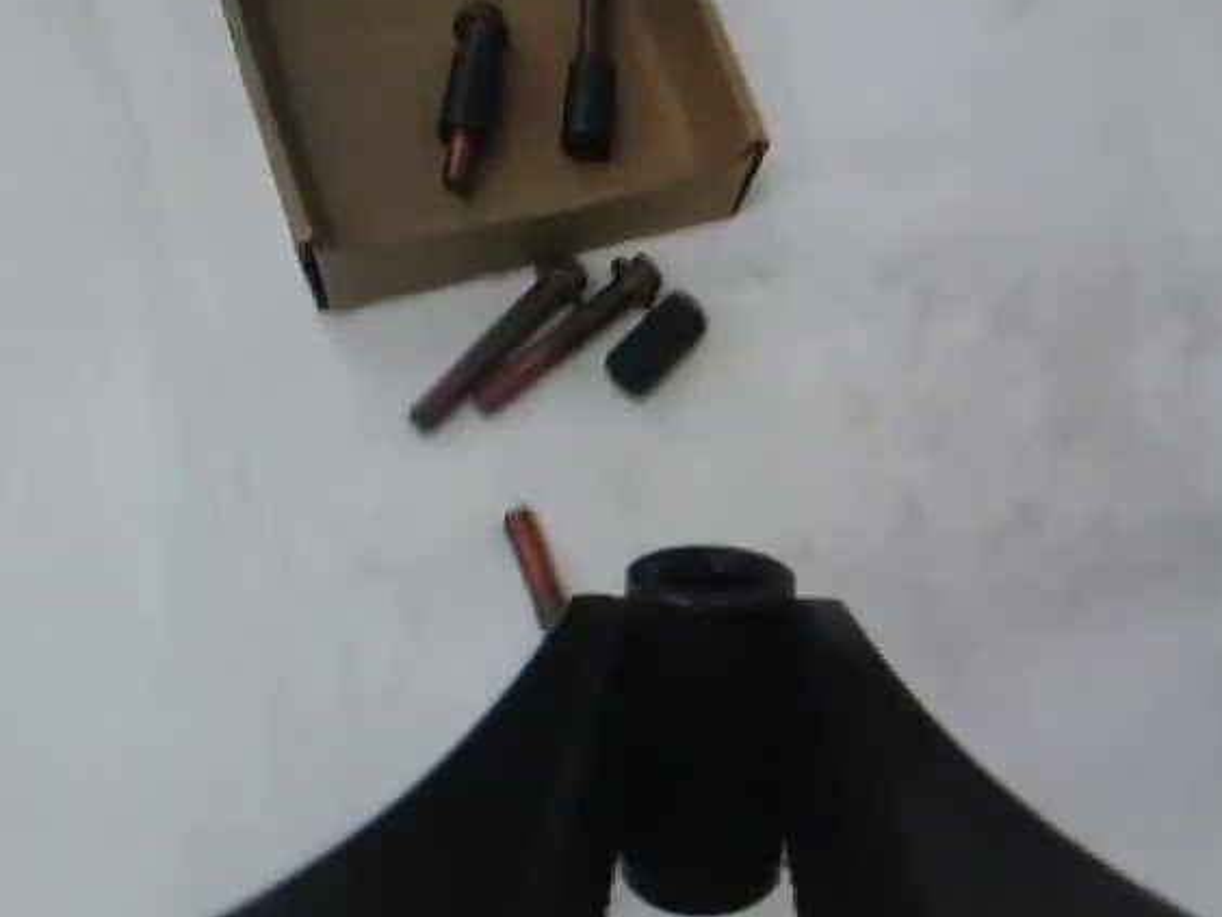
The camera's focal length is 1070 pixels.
When a scanner sweeps this picture from top to bottom, does it reach the spare sleeve at (x=655, y=343) earlier than the black sleeve at (x=705, y=779)? Answer in JSON.
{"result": "yes"}
Suppose the image is a map with north at the top. Is the spare sleeve at (x=655, y=343) north of the black sleeve at (x=705, y=779)? Answer in JSON.
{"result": "yes"}
